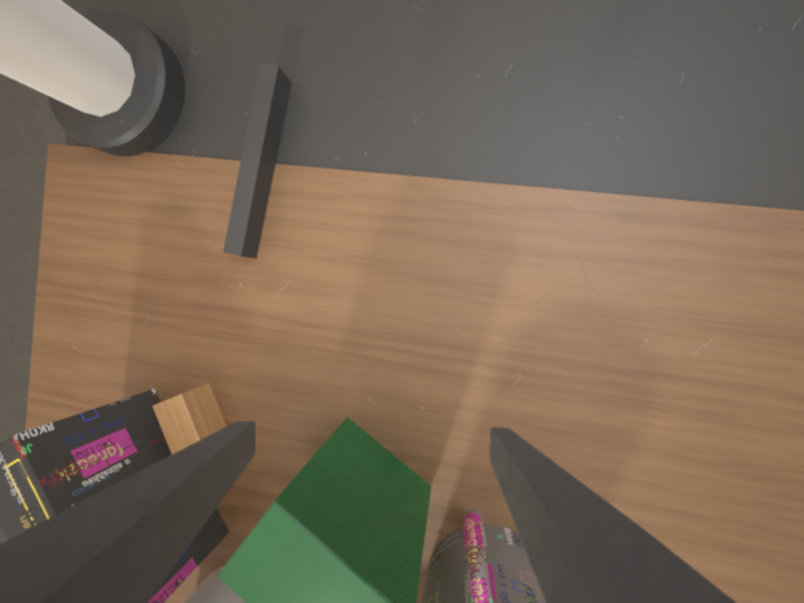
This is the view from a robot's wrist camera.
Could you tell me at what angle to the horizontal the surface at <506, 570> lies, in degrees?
~88 degrees
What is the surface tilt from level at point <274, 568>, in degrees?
~0 degrees
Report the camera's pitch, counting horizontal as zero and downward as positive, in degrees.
~82 degrees
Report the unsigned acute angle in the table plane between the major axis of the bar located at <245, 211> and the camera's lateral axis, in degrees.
~77 degrees
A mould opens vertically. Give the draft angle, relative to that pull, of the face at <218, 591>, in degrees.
~3 degrees
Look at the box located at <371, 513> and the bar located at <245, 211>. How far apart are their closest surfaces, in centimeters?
~12.3 centimeters
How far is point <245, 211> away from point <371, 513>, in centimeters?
~18.8 centimeters
